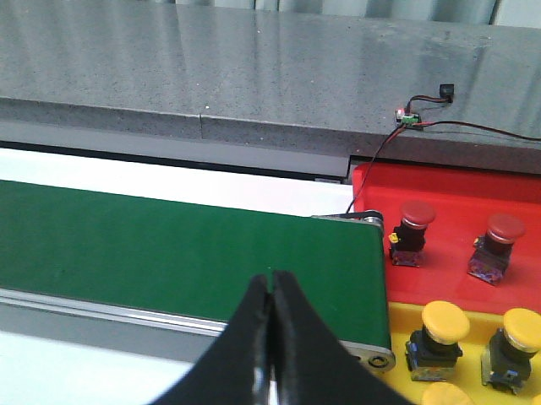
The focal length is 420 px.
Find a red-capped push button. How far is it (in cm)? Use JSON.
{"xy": [418, 213], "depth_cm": 45.6}
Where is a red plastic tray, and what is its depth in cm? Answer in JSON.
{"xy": [465, 197], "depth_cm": 60.0}
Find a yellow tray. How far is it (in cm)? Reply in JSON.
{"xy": [404, 315], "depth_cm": 41.5}
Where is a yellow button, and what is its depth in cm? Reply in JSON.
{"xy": [445, 321], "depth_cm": 34.3}
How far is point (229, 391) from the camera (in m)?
0.063
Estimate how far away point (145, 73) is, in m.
0.709
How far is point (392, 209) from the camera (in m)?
0.580
